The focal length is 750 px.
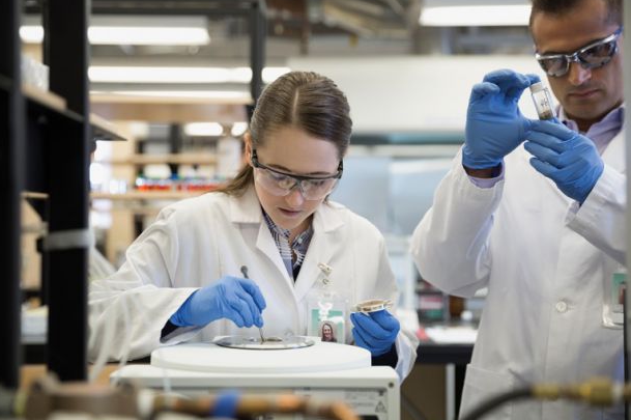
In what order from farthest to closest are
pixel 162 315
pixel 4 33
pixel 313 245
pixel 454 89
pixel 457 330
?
1. pixel 454 89
2. pixel 457 330
3. pixel 313 245
4. pixel 162 315
5. pixel 4 33

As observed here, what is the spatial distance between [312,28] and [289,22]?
47 cm

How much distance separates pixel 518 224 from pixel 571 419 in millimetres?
456

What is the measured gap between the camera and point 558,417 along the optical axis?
161 centimetres

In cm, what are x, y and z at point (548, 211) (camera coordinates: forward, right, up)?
(177, 55, 0)

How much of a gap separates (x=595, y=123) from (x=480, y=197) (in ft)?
1.20

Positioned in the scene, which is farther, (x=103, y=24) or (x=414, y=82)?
(x=414, y=82)

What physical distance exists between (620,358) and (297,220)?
0.76 meters

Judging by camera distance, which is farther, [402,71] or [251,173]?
[402,71]

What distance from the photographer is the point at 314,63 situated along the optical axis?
18.8ft

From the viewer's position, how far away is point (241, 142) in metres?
4.06

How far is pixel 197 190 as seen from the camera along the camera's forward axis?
4062 millimetres

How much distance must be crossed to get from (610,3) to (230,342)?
3.58 feet

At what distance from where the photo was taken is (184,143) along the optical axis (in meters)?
11.6

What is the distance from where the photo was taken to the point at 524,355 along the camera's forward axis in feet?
5.57

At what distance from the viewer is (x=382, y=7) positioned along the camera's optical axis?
5420 mm

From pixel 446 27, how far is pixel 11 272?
5.79 meters

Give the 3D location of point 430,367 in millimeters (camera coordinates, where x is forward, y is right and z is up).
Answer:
(3751, 577, -791)

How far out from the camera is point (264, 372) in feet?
3.70

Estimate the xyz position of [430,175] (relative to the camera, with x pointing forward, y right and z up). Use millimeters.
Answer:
(4880, 751, 223)

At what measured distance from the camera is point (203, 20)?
4.55 m

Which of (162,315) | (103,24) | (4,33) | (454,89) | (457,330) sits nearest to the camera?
(4,33)

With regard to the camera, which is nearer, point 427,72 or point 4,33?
point 4,33
